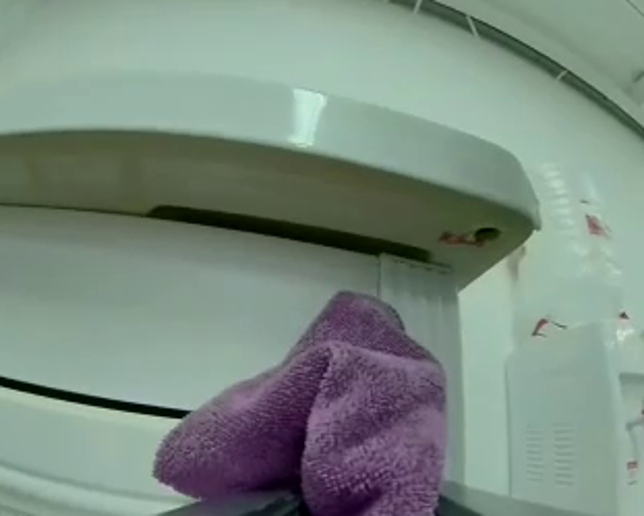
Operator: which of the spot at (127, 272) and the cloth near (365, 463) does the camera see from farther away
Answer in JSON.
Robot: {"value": "spot at (127, 272)"}
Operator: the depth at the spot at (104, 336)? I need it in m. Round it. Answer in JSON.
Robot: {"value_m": 0.13}
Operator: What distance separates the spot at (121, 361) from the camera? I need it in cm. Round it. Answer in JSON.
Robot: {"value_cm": 12}
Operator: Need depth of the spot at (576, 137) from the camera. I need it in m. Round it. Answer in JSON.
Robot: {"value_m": 1.38}
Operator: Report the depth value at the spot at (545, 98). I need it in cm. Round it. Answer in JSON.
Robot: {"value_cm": 149}
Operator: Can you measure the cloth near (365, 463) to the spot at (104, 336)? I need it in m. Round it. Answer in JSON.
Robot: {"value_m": 0.13}
